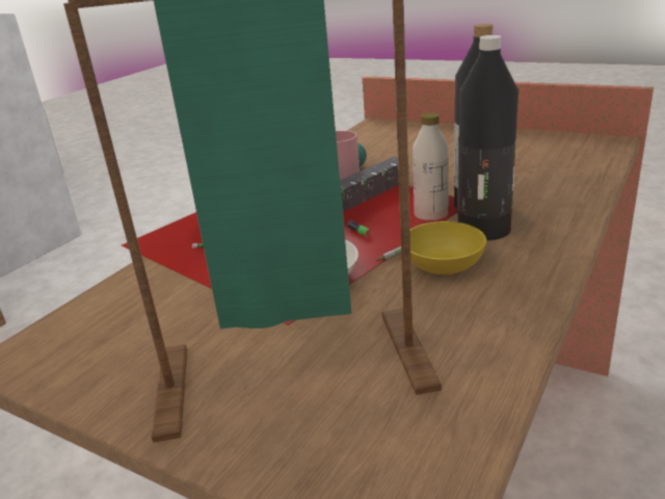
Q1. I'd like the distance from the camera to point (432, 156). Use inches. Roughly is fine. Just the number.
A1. 40

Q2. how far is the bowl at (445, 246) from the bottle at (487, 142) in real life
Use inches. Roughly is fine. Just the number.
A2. 7

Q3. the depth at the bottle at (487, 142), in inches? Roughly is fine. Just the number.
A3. 36

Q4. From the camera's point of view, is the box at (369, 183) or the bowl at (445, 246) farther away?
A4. box

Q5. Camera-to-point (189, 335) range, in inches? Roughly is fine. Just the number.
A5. 33

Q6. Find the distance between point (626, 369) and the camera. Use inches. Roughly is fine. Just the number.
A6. 67

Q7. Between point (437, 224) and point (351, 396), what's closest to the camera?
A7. point (351, 396)

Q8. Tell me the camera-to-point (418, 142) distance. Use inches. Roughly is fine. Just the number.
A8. 41

